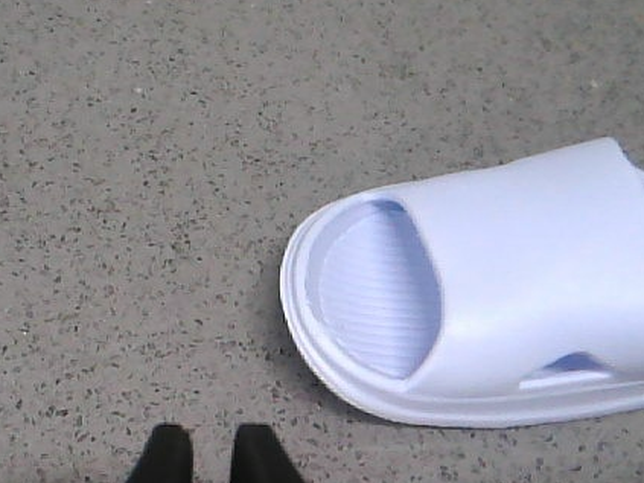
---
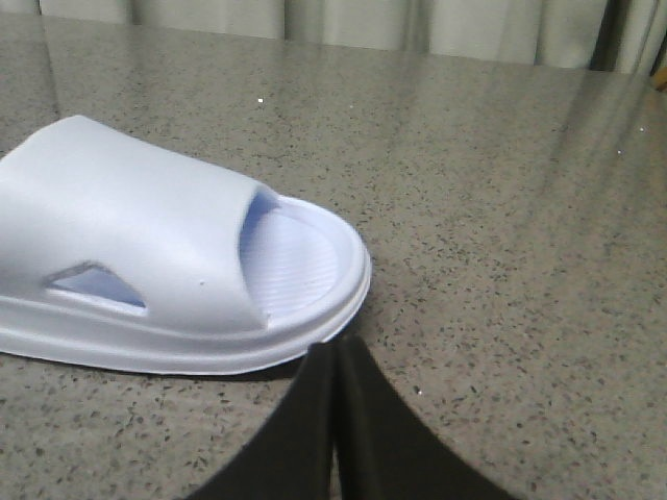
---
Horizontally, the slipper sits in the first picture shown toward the right.
